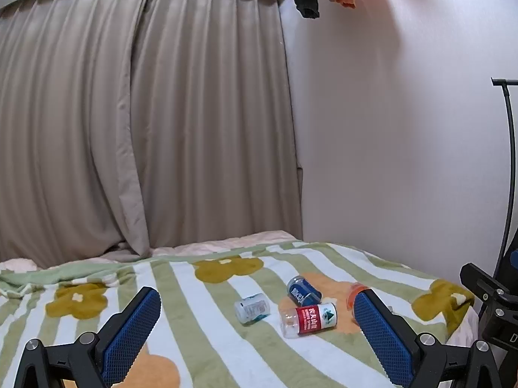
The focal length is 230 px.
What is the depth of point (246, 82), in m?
1.204
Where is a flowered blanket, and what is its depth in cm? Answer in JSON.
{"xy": [222, 369], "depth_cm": 37.8}
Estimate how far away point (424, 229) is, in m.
0.746
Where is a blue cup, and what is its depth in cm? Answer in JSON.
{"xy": [303, 291], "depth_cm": 58.6}
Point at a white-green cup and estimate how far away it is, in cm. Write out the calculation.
Position in the image: (252, 308)
Opposite edges: (236, 315), (270, 302)
Apparent size = sqrt((270 - 236)**2 + (315 - 302)**2) = 36 px
Real size ~ 9.0 cm
Distance from the camera = focal length * real size / apparent size = 230 * 9.0 / 36 = 57.5 cm
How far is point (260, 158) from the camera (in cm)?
132.3
